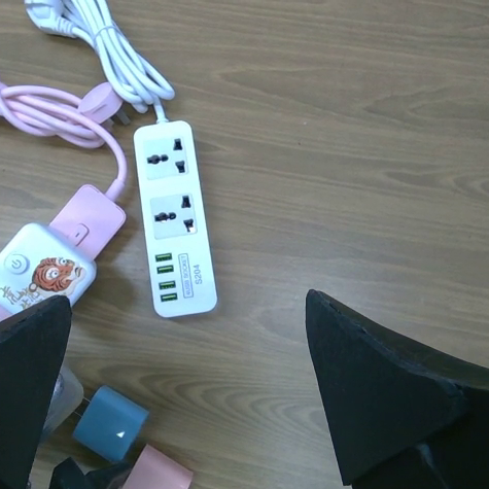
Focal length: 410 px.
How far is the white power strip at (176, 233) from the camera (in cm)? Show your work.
Physical size ≈ 15.7 cm
Endpoints: (163, 122), (187, 314)
Apparent size = √((187 - 163)² + (314 - 122)²) = 193 px
Depth = focal length · physical size / apparent size = 410 · 15.7 / 193 = 33.4 cm
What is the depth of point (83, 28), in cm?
36.7
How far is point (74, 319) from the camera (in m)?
0.339
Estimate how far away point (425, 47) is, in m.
0.371
